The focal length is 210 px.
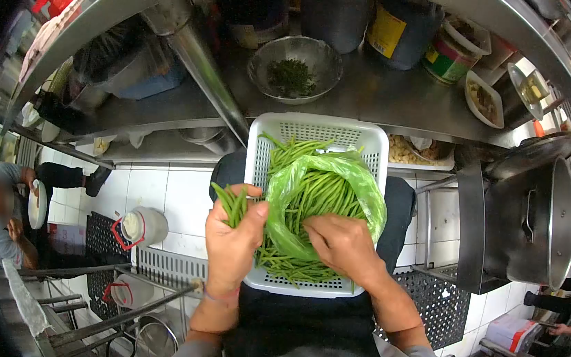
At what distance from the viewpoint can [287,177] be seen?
33.5 centimetres

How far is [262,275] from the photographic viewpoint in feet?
1.37

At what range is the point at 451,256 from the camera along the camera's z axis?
0.71 meters

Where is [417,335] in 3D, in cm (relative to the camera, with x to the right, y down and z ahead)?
(24.7, 30.3, 26.2)

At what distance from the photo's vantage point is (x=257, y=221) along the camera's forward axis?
23.7cm

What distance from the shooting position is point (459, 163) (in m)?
0.57

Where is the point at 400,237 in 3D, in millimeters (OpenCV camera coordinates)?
(237, 122, 384)

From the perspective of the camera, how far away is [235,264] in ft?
0.75

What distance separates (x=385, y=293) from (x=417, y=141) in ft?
1.47

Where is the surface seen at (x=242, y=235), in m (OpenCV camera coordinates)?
(-0.048, 0.064, 0.230)

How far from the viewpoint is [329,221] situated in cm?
29.5

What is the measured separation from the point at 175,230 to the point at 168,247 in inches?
3.46

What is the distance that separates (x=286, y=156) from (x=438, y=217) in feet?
2.65

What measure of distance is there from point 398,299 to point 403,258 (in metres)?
0.58

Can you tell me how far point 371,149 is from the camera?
0.41 meters

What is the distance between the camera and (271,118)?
0.40 metres

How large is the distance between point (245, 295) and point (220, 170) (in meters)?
0.27
